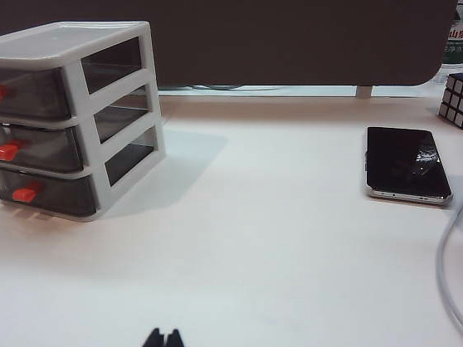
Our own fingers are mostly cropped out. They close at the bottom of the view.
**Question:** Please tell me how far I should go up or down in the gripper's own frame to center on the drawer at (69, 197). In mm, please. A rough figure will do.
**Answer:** down: 102mm

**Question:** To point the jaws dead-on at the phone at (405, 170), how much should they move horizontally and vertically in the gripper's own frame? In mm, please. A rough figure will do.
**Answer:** right: 221mm, down: 107mm

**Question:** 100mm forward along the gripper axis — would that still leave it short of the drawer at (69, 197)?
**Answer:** yes

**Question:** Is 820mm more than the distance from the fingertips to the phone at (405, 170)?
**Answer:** yes

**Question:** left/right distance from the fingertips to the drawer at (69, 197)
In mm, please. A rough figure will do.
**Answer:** left: 120mm

